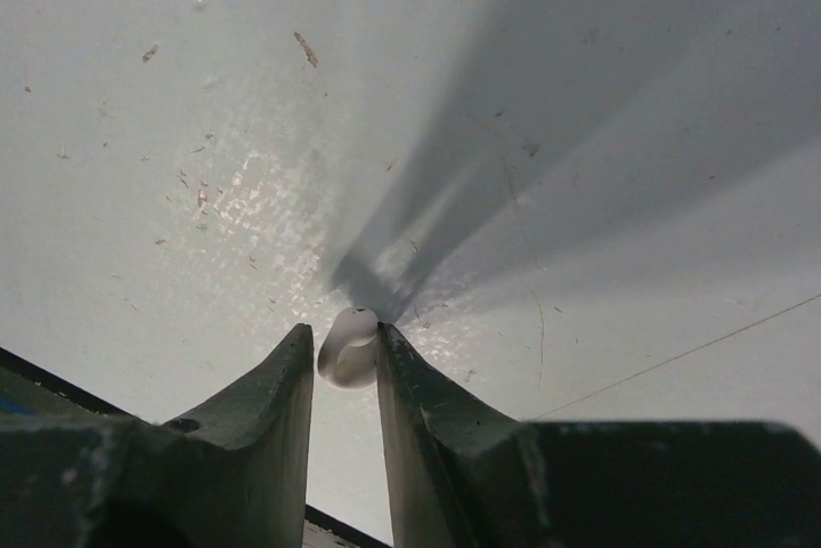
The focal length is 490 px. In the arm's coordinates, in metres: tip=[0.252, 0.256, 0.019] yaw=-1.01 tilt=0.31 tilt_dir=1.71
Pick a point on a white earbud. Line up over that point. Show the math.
White earbud: at (347, 353)
Where the gripper would land: (344, 332)
Error right in the image ≈ 0.002 m
Error up in the image ≈ -0.007 m
Image right, in the arm's axes = (cos(yaw), sin(yaw)) = (cos(-1.01), sin(-1.01)) = (0.532, -0.847)
Image up, in the arm's axes = (-sin(yaw), cos(yaw)) = (0.847, 0.532)
Move = error right · image right + error up · image up = 0.002 · (0.532, -0.847) + (-0.007) · (0.847, 0.532) = (-0.005, -0.005) m
Goal = tip + move = (0.252, 0.256) + (-0.005, -0.005) = (0.247, 0.251) m
Distance to move = √((-0.005)² + (-0.005)²) = 0.007 m
Already lined up (within 0.02 m)? 0.007 < 0.02, so yes
